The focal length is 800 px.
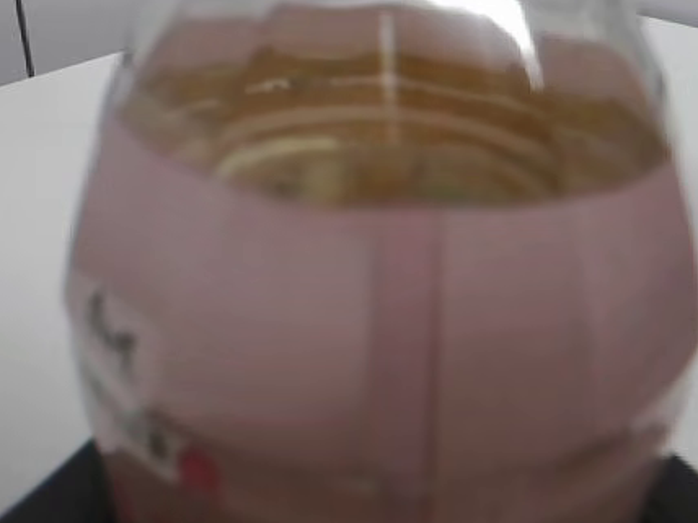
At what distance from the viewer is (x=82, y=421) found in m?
0.236

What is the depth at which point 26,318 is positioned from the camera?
0.267m

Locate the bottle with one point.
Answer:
[382,323]

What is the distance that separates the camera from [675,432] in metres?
0.230

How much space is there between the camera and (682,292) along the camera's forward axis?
11.54 inches

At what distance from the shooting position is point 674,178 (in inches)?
14.04

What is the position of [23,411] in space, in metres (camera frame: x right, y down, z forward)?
(-0.093, 0.043, 0.236)

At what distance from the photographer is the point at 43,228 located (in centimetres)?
30.9

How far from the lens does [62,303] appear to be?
27.6 cm

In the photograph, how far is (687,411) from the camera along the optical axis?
0.777 ft
